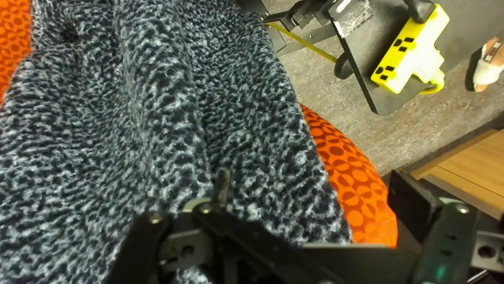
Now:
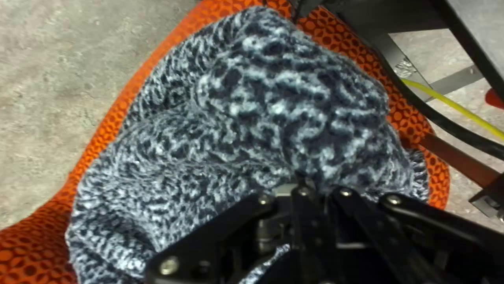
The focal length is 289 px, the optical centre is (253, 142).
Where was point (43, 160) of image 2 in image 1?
out of view
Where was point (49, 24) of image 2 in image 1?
out of view
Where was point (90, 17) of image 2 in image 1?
out of view
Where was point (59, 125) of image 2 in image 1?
out of view
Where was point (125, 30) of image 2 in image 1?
out of view
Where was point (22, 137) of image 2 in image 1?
out of view
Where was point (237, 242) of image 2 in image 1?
on the gripper
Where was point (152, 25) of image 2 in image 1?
out of view
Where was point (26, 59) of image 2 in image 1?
out of view
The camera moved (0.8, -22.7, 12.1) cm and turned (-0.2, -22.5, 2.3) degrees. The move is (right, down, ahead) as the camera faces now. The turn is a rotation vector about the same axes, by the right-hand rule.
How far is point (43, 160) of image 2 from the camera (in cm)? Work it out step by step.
In image 1: out of view, so can't triangulate
Estimated depth ≈ 108.9 cm
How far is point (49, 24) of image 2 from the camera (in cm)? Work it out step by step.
In image 1: out of view, so can't triangulate
Estimated depth ≈ 91.5 cm
